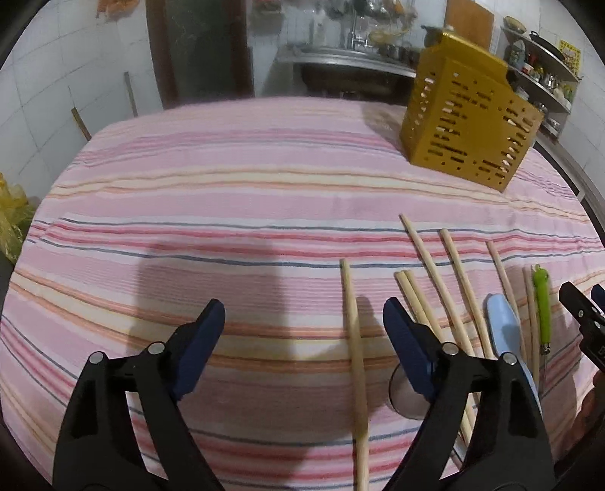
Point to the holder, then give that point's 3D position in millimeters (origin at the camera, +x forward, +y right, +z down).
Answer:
[465, 125], at (175, 169, -119)

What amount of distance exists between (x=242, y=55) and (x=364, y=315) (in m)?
1.526

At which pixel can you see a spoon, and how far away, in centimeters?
(405, 393), 9.1 centimeters

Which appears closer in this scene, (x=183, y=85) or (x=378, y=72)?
(x=378, y=72)

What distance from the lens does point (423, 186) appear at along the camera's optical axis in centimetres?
20.1

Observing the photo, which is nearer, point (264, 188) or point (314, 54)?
point (264, 188)

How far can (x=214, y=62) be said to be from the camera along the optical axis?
1054mm

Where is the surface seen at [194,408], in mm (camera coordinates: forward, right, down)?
(90, -57, 89)

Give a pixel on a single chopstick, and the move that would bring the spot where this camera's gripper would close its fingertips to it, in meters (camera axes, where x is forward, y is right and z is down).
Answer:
[354,340], offset (-0.012, 0.029, 0.021)

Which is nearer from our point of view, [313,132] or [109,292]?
[109,292]

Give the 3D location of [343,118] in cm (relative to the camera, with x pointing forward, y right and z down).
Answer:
(27.6, 5.4, -16.2)

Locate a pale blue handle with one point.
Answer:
[505,325]

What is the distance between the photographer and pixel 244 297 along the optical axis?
132 mm

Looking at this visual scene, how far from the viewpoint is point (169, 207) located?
0.171m

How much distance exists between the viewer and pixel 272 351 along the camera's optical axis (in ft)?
0.375

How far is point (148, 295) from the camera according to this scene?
0.125 meters

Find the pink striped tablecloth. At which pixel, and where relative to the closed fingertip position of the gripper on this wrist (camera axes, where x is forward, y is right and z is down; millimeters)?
[227,212], offset (40, -56, -56)

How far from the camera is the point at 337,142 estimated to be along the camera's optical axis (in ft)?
0.774

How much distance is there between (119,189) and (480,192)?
15.57 inches

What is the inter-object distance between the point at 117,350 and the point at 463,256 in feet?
0.835

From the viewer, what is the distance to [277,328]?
12.2cm

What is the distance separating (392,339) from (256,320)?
0.073m
